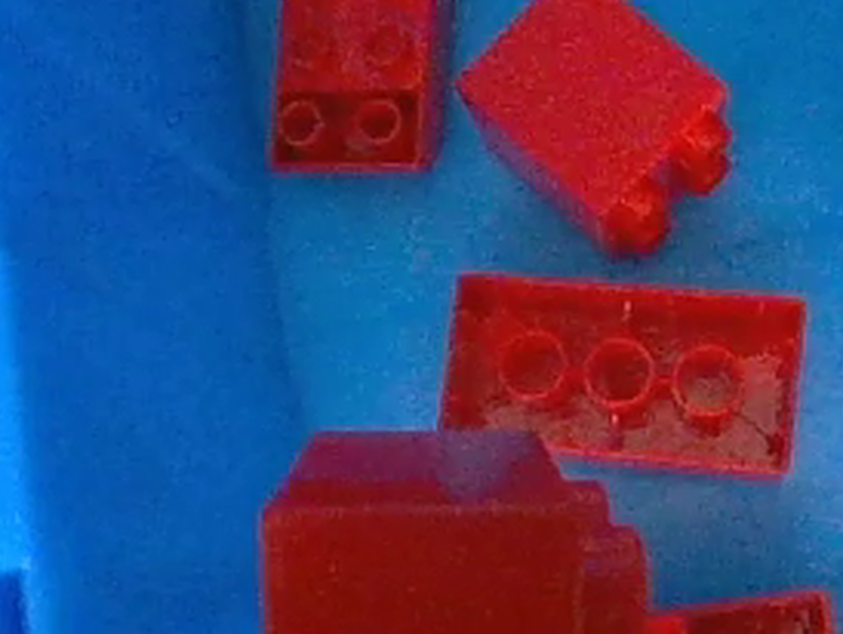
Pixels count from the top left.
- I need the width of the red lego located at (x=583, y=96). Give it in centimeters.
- 4.7 cm
